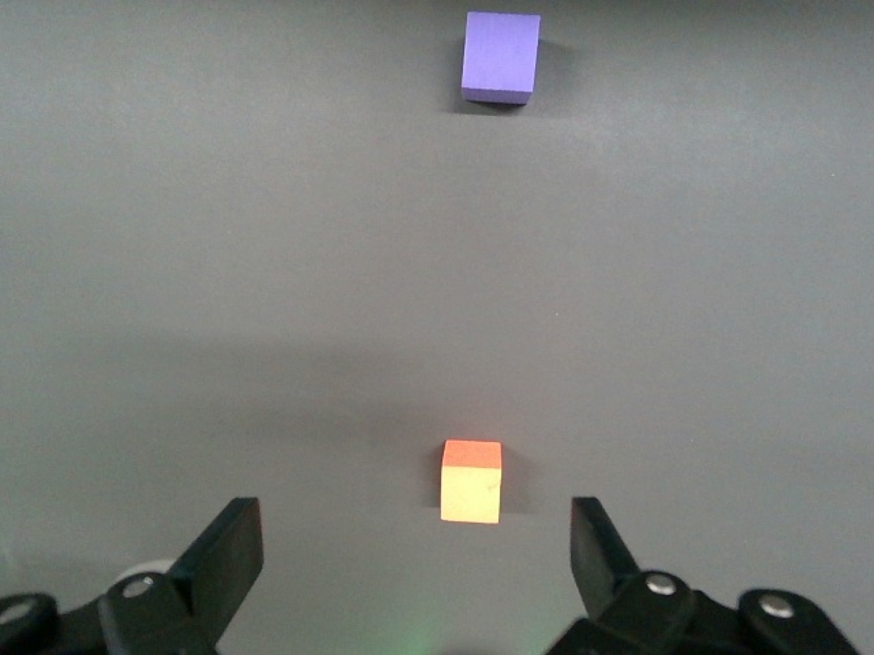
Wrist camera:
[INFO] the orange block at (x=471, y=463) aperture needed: 6.0 centimetres
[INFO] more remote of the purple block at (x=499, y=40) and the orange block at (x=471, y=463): The orange block
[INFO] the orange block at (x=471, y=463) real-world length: 8.4 centimetres
